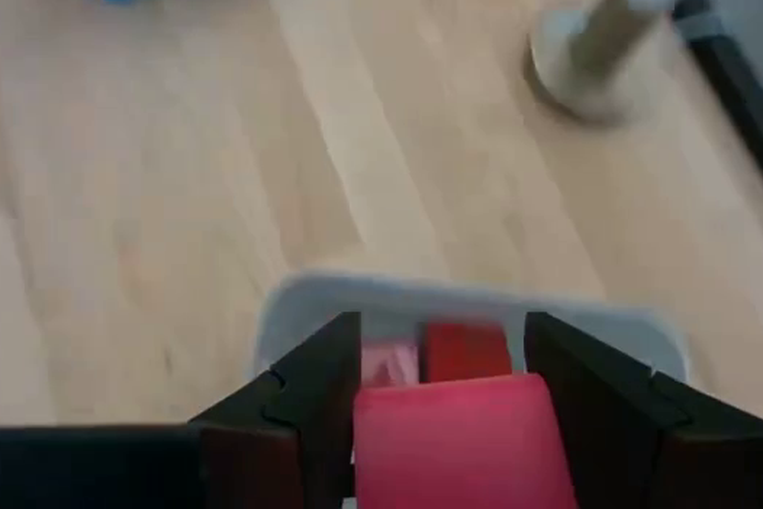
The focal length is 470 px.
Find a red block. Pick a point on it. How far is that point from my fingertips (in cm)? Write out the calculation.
Where the fingertips would meet: pixel (443, 329), depth ≈ 10.9 cm
Red block: pixel (462, 437), depth ≈ 8.5 cm
Forward = object depth - fingertip depth = 8.5 - 10.9 = -2.4 cm
Right of the fingertips ≈ 0.1 cm
Down from the fingertips ≈ 1.6 cm
Total distance = sqrt(forward^2 + right^2 + down^2) = sqrt((-2.4)^2 + 0.1^2 + 1.6^2) = 2.9 cm
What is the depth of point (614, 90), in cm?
34.3
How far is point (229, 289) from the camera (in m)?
0.287
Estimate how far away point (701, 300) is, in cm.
32.1
